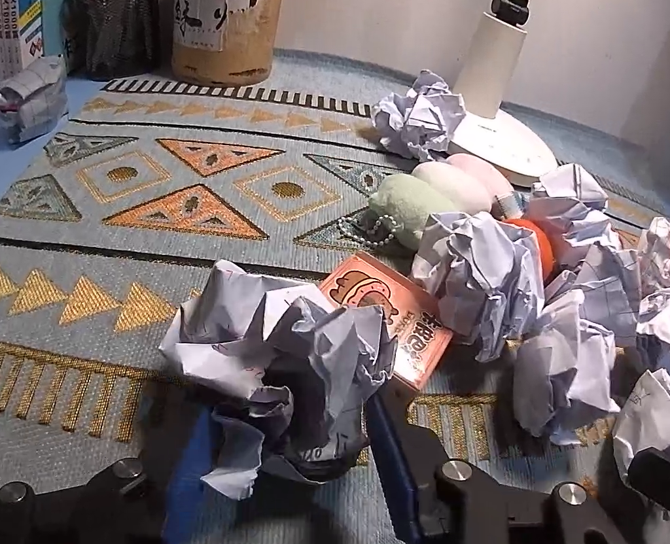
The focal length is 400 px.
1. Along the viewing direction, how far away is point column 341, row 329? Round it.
10cm.
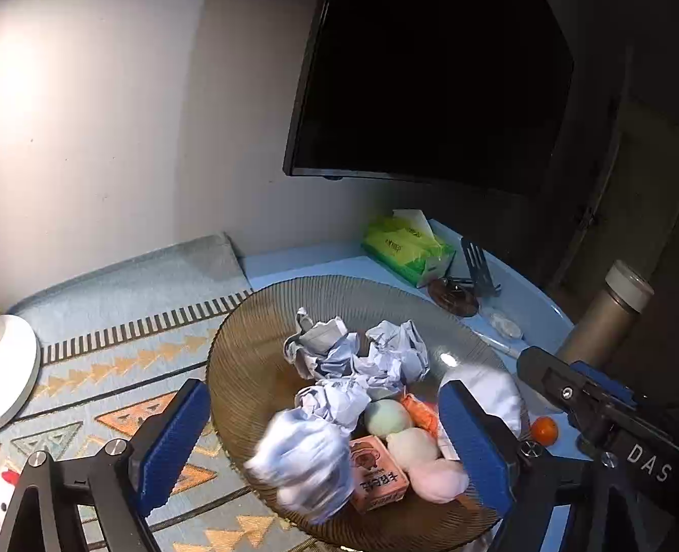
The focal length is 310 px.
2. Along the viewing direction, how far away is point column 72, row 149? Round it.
21cm.
